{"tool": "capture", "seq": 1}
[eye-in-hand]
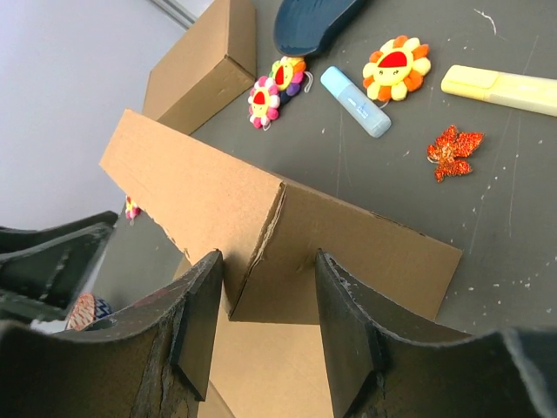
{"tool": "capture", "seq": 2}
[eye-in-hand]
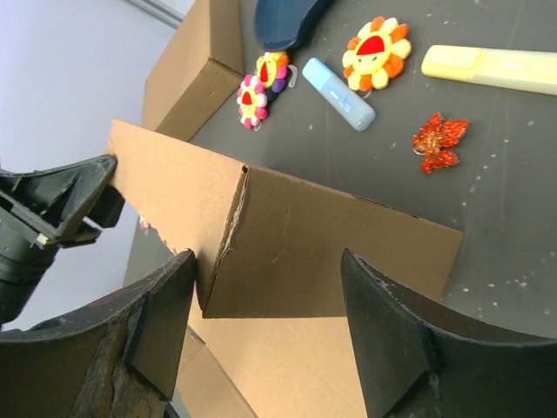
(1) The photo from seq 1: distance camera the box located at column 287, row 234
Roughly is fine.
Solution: 14 cm.
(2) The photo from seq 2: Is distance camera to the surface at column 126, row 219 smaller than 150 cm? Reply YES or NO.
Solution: YES.
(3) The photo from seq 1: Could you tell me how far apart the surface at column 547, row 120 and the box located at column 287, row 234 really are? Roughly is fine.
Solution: roughly 22 cm
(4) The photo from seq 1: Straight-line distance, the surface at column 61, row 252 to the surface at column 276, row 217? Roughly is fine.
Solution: I'd say 24 cm.
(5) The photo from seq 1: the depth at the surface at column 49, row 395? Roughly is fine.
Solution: Close to 4 cm.
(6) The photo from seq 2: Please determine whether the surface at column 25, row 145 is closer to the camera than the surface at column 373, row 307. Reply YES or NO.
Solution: NO.
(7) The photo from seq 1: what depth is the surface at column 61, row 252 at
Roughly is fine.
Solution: Roughly 29 cm.
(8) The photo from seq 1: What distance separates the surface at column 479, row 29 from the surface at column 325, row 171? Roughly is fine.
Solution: Around 19 cm, point to point.
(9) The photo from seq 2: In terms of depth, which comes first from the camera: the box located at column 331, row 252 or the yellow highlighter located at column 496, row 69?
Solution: Closer: the box
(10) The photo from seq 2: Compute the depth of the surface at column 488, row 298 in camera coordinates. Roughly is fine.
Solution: About 21 cm from the camera.
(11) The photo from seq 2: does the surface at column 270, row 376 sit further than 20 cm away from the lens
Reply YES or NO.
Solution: YES.
